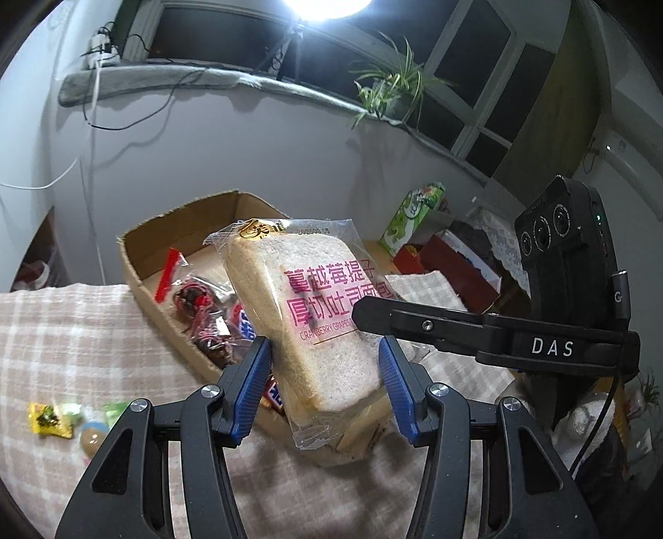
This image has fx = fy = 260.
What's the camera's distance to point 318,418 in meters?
0.10
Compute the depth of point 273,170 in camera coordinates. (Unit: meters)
0.59
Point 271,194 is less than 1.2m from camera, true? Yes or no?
yes
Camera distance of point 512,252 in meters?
0.95
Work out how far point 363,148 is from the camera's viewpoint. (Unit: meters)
0.65
